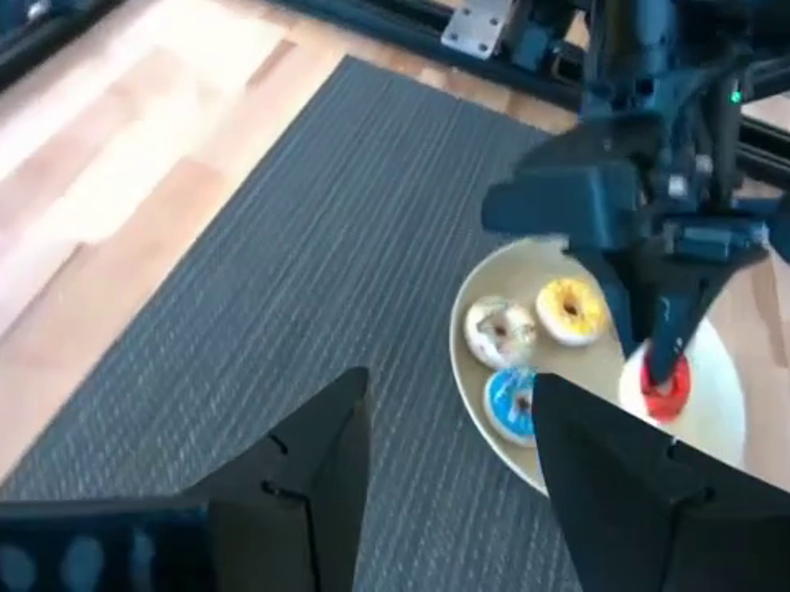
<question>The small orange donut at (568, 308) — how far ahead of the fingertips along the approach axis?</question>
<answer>Approximately 26.4 centimeters.</answer>
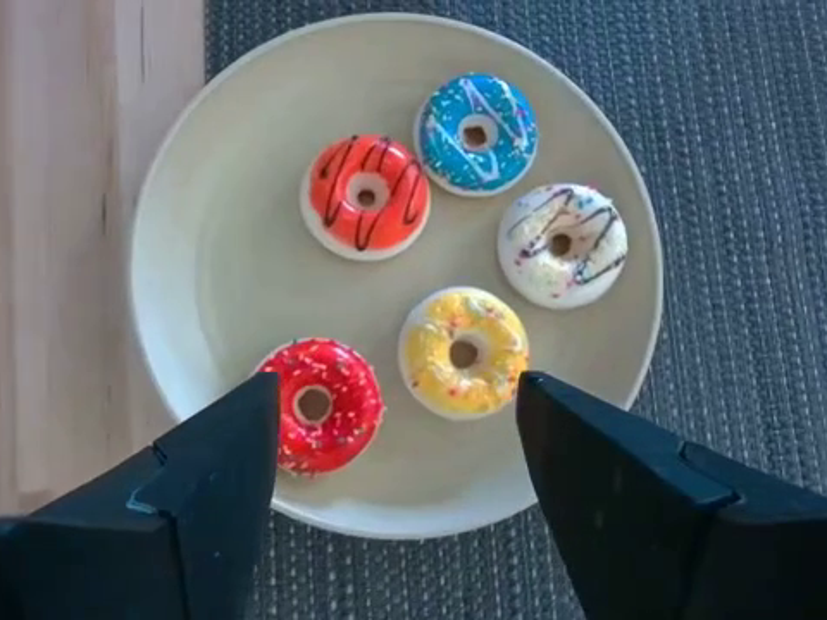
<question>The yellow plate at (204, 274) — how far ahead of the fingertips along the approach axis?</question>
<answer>Approximately 11.4 centimeters.</answer>
